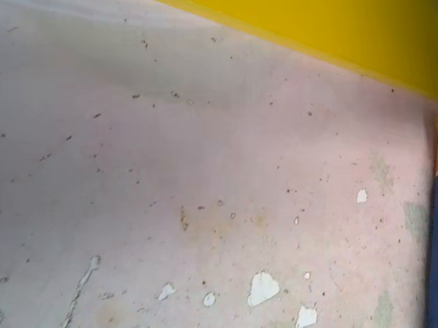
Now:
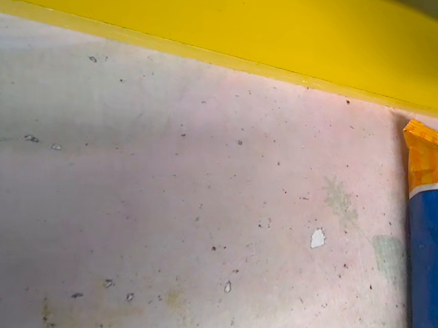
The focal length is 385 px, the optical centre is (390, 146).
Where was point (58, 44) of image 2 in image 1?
[192, 27]
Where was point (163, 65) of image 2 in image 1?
[260, 48]
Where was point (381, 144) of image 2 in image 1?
[416, 128]
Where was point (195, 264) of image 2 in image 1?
[275, 200]
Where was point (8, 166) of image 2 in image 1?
[161, 112]
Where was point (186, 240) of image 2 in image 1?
[270, 181]
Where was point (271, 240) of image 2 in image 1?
[328, 191]
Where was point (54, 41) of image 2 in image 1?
[190, 24]
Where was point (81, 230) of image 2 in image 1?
[204, 163]
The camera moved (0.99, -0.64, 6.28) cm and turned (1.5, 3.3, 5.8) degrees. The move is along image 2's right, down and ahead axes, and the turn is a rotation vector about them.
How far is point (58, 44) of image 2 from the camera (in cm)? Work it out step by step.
Same point in image 1: (192, 27)
Lens distortion: small, but non-square pixels can throw off triangulation
Depth by eye ≈ 19.4 cm
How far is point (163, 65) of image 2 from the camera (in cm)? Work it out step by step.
Same point in image 1: (260, 48)
Lens distortion: small, but non-square pixels can throw off triangulation
Depth by eye ≈ 22.3 cm
